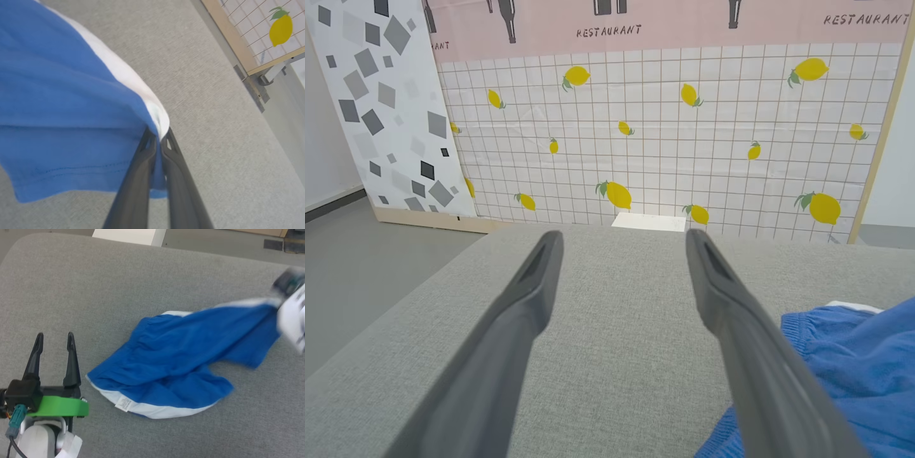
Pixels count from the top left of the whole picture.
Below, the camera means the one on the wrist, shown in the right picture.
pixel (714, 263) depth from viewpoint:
0.100 metres.
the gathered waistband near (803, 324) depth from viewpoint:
0.277 metres.
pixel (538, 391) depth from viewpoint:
0.246 metres.
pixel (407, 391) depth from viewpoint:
0.258 metres.
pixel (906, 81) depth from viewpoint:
0.795 metres.
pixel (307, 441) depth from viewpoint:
0.230 metres.
